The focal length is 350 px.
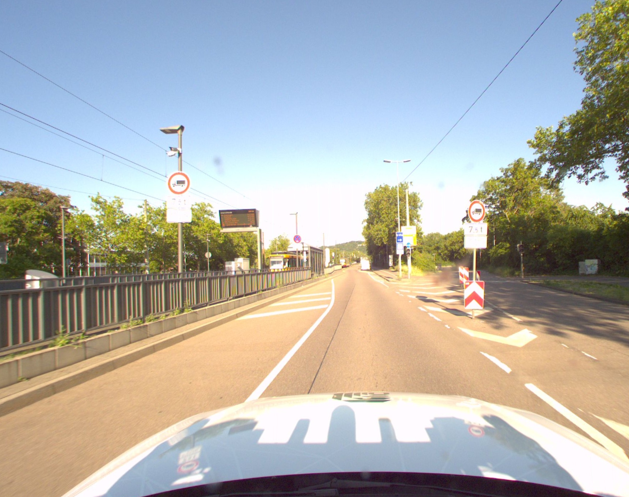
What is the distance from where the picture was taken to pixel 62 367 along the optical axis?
5.34m

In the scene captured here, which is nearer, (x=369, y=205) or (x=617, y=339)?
(x=617, y=339)

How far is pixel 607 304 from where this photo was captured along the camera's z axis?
11711 millimetres

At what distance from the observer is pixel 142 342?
23.0ft

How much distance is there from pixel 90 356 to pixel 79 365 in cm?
23

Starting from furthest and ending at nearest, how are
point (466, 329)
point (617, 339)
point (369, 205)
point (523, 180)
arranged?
point (369, 205), point (523, 180), point (466, 329), point (617, 339)

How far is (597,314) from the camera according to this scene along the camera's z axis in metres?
9.38

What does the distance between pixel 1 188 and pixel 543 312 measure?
5398 cm

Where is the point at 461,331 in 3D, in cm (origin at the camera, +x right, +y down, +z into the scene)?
(352, 194, 784)

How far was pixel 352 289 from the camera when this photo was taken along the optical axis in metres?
23.0

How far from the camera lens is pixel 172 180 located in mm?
9410

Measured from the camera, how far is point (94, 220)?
153 ft

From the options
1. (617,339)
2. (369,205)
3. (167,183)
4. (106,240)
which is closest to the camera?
(617,339)

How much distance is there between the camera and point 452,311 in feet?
36.9

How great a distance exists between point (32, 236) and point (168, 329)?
137ft

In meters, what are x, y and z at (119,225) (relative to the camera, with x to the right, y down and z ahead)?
(-22.91, -2.64, 45.15)

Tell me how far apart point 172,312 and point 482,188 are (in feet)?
135

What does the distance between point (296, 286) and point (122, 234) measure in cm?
3132

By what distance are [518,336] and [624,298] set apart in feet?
27.6

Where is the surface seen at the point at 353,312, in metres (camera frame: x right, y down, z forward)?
(1.41, 2.16, 11.82)

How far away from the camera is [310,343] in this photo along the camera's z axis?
7.18 m

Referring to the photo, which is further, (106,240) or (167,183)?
(106,240)
